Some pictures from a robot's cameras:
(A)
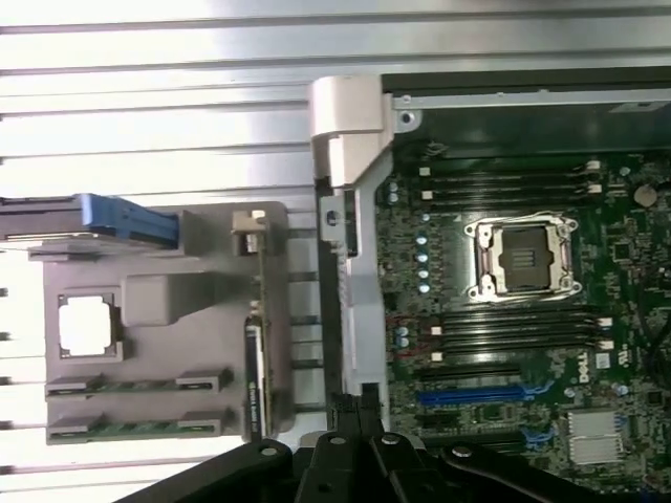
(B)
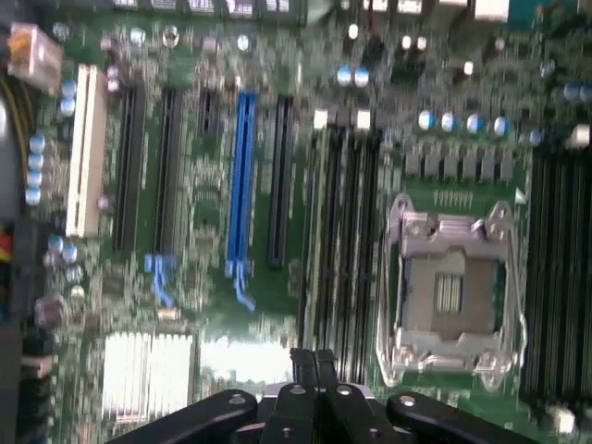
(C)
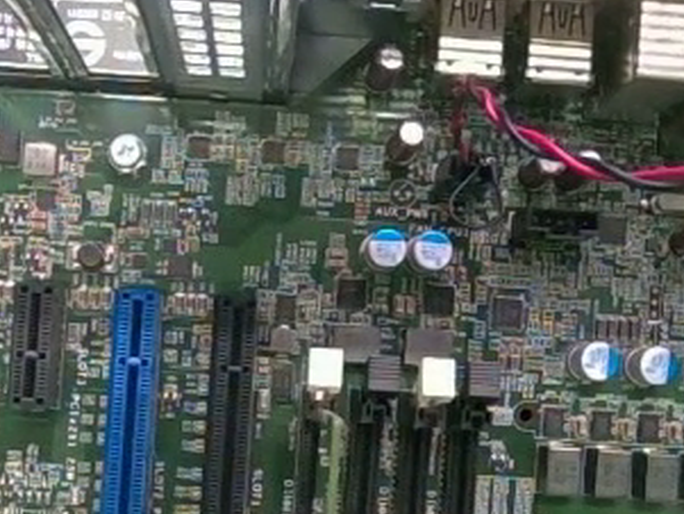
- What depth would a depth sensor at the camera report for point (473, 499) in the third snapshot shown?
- 18.7 centimetres.
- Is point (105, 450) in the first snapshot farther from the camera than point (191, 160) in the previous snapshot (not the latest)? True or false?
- True.
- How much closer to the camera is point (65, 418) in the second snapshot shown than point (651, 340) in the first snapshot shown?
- 16.4 centimetres.
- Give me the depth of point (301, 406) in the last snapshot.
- 18.6 centimetres.
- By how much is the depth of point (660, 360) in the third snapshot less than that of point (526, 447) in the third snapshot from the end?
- 16.9 centimetres.
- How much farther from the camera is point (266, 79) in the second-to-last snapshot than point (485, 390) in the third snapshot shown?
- 2.6 centimetres.
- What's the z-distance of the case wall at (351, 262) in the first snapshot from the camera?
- 22.4 centimetres.
